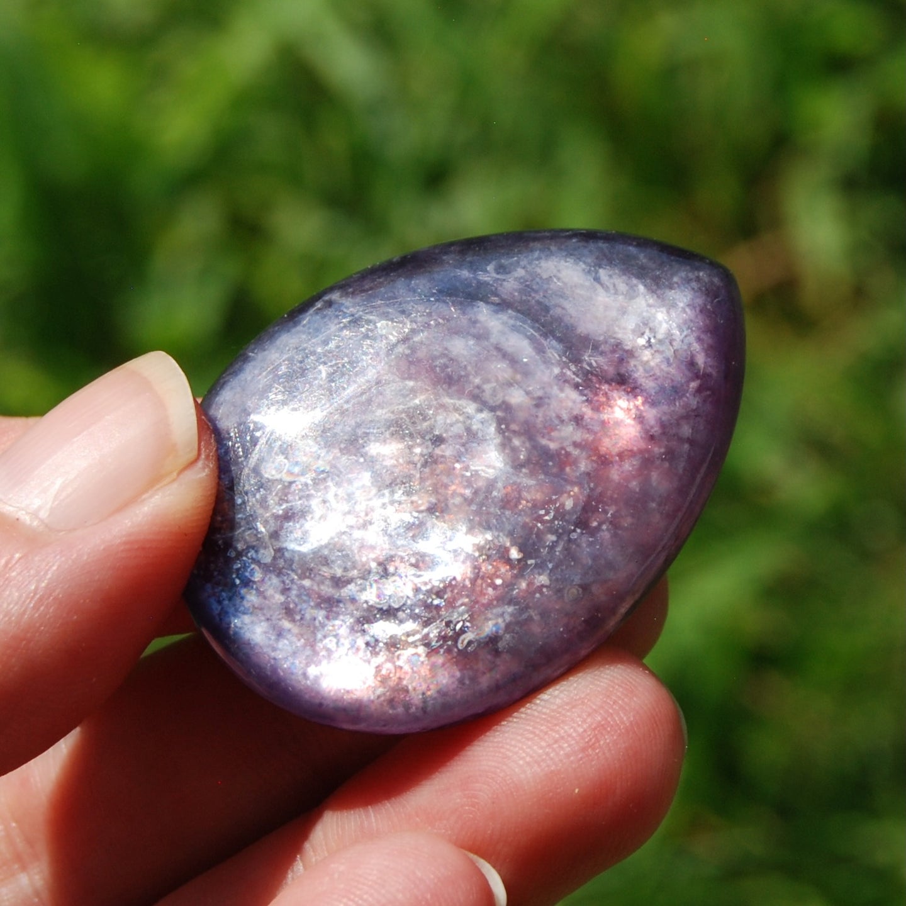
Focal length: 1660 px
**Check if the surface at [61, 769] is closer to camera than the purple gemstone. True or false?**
False

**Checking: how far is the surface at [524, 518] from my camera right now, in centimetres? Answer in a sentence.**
The surface at [524, 518] sits about 13.3cm away.

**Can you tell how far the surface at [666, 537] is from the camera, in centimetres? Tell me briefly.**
13.4cm, roughly.

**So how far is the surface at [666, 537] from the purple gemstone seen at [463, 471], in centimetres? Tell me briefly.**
Approximately 1.7cm.

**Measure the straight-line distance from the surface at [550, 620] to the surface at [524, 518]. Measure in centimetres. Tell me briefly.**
Looks like 0.8cm.

